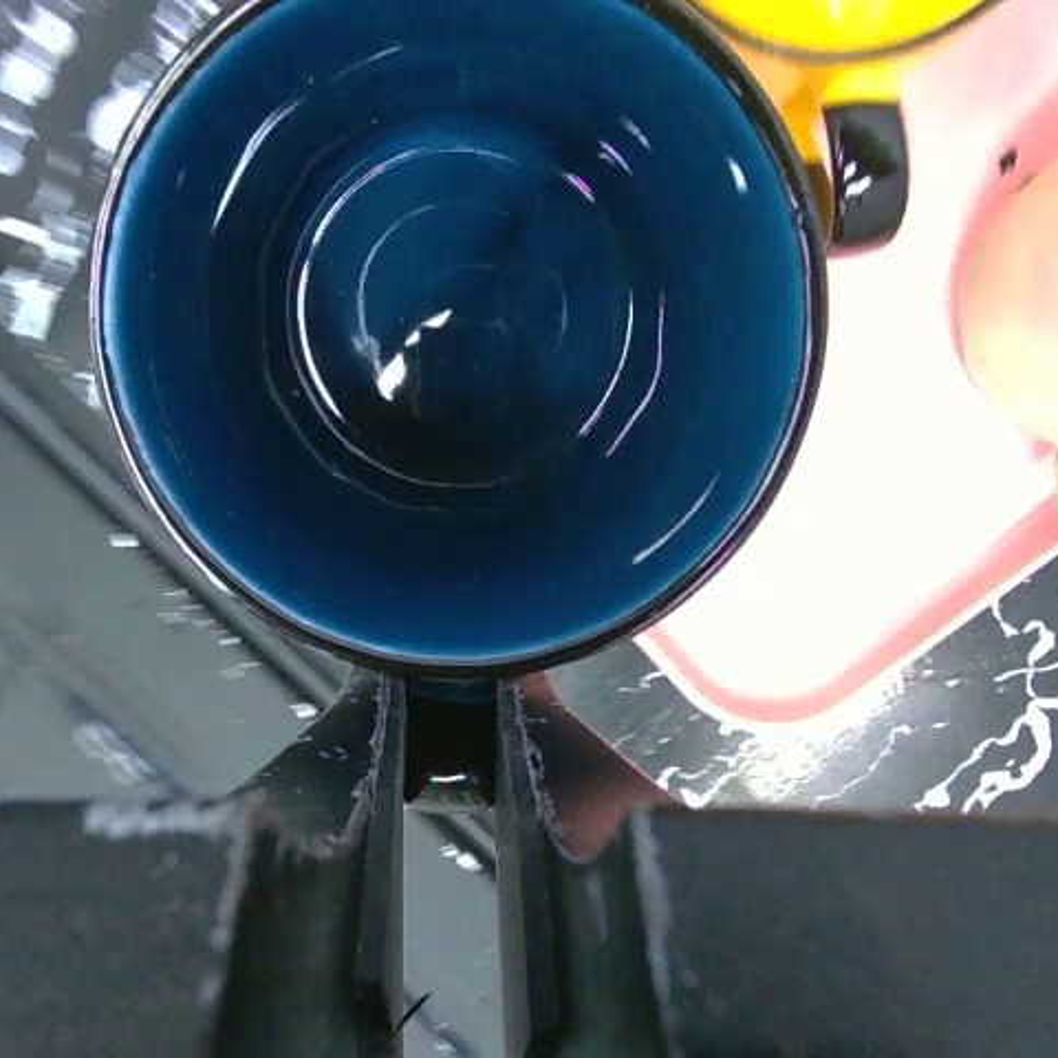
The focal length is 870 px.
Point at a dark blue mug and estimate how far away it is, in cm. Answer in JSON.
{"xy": [459, 274], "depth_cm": 14.1}
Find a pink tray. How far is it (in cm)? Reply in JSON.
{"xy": [913, 508], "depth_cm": 25.7}
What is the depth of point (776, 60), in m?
0.165
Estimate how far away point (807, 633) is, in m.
0.269
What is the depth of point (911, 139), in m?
0.237
